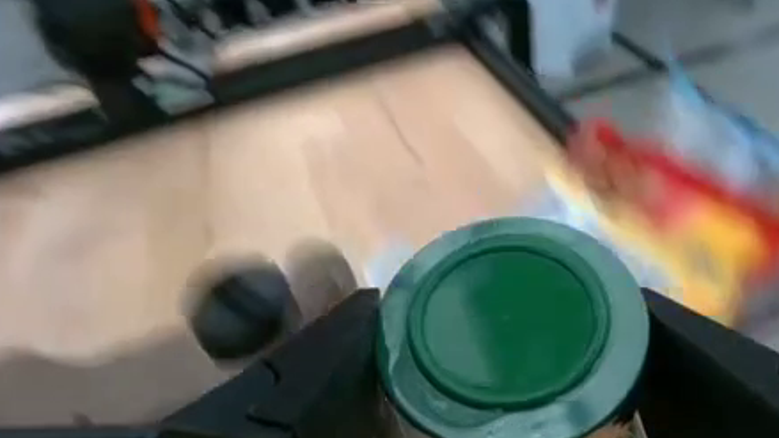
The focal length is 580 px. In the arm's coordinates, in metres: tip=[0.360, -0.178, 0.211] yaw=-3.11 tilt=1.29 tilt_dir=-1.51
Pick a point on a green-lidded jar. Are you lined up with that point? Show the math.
Green-lidded jar: at (515, 353)
Where the gripper would land if lowered straight down: (500, 311)
Gap right in the image ≈ 0.001 m
Gap up in the image ≈ -0.017 m
Image right, in the arm's axes = (cos(yaw), sin(yaw)) = (cos(-3.11), sin(-3.11)) = (-1.000, -0.032)
Image up, in the arm's axes = (-sin(yaw), cos(yaw)) = (0.032, -1.000)
Move = gap right * image right + gap up * image up = 0.001 * (-1.000, -0.032) + (-0.017) * (0.032, -1.000) = (-0.002, 0.017) m
Goal = tip + move = (0.360, -0.178) + (-0.002, 0.017) = (0.358, -0.161) m
Distance to move = sqrt((-0.002)^2 + 0.017^2) = 0.017 m
Lined up (within 0.02 m)? 0.017 < 0.02, so yes
